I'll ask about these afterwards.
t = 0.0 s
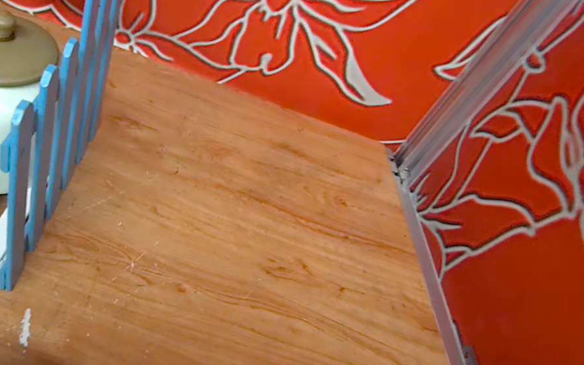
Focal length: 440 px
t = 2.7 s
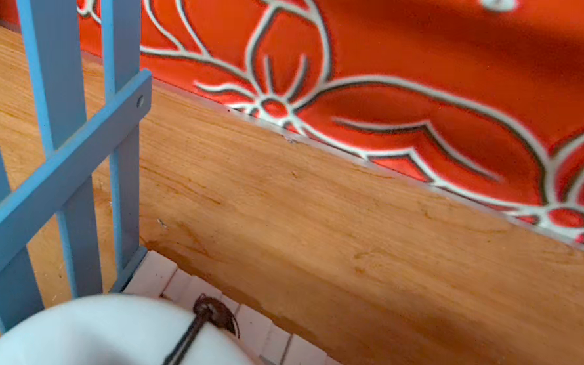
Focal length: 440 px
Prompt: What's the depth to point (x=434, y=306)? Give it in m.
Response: About 0.334 metres.

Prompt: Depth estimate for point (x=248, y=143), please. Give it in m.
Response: About 0.390 metres.

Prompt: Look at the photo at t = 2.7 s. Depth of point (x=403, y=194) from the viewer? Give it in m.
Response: About 0.397 metres.

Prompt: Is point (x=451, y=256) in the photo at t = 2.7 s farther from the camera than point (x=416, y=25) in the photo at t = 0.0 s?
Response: Nope.

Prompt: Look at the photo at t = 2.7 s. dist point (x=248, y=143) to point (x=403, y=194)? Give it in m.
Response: About 0.126 metres.

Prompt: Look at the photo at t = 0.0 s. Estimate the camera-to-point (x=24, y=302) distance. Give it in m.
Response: About 0.308 metres.

